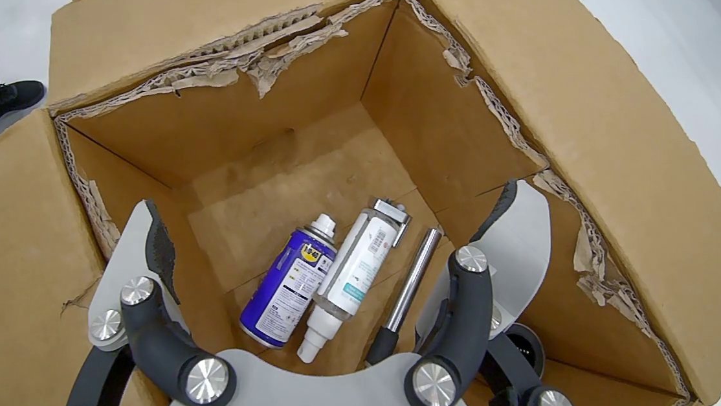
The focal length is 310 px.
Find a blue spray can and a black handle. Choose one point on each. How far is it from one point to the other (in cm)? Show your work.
Blue spray can: at (290, 286), depth ≈ 25.0 cm
Black handle: at (413, 279), depth ≈ 29.1 cm
Gap in the image plane ≈ 11.1 cm
Depth gap = 29.1 - 25.0 = 4.1 cm
Total distance = √(gap in the image plane² + depth gap²) = √(11.1² + 4.1²) = 11.8 cm
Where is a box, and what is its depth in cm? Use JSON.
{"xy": [428, 98], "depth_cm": 24.8}
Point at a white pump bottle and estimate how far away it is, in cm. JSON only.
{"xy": [351, 272], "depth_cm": 26.2}
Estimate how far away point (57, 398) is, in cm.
13.0
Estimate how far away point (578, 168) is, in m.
0.171
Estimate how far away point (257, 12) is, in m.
0.197
